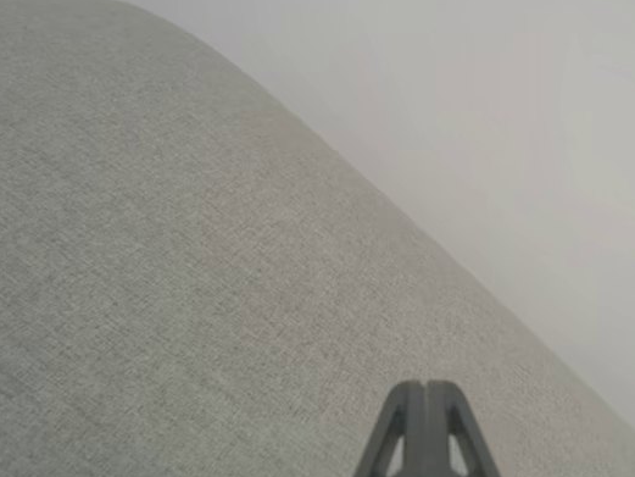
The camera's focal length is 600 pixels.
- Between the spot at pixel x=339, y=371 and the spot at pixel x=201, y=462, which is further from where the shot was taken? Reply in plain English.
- It's the spot at pixel x=339, y=371.
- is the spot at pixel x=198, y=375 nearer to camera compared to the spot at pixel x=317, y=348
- Yep
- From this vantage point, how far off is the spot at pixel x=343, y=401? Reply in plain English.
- The depth is 10.4 inches.
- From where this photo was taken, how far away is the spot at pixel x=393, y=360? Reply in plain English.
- Approximately 11.9 inches.
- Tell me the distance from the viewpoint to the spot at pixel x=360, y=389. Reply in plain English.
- Looks like 10.8 inches.
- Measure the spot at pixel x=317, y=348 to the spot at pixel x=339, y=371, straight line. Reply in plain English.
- Estimated: 0.6 inches.
